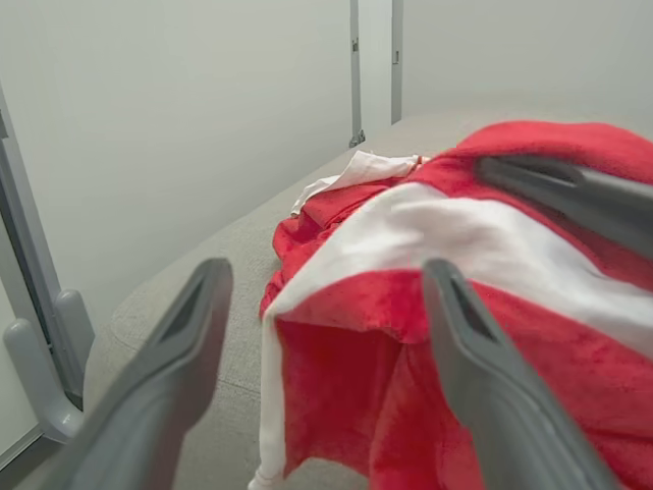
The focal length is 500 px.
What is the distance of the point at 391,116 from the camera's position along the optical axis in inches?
54.06

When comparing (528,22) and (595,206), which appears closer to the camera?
(595,206)

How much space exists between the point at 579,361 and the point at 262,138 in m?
1.024

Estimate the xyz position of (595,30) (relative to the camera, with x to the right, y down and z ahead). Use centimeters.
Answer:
(58.2, -46.5, 103.8)

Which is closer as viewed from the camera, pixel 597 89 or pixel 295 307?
pixel 295 307

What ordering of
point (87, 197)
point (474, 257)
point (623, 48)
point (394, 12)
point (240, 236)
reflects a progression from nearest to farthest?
point (474, 257), point (240, 236), point (87, 197), point (623, 48), point (394, 12)

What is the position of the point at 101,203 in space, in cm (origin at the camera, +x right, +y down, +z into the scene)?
(-33.4, -6.3, 74.9)

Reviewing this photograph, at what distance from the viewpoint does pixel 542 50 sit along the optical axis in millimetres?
1107

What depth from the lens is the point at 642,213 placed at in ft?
0.428

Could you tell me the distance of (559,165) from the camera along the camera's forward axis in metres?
0.141

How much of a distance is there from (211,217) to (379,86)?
65.4cm

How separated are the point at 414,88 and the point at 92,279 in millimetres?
923

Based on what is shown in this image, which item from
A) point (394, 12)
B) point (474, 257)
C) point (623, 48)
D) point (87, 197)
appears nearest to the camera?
point (474, 257)

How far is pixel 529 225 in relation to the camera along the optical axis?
138 millimetres

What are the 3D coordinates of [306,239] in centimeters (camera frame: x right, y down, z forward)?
(-1.7, -0.5, 45.0)

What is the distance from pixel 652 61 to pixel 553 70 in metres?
0.197

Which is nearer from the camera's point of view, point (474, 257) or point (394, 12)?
point (474, 257)

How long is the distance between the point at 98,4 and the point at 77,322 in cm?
45.1

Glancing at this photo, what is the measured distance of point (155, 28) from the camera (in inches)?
30.44

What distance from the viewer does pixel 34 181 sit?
0.649 metres

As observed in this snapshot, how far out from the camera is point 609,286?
13.1cm

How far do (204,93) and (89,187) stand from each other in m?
0.288

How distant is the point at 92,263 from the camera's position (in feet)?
2.466
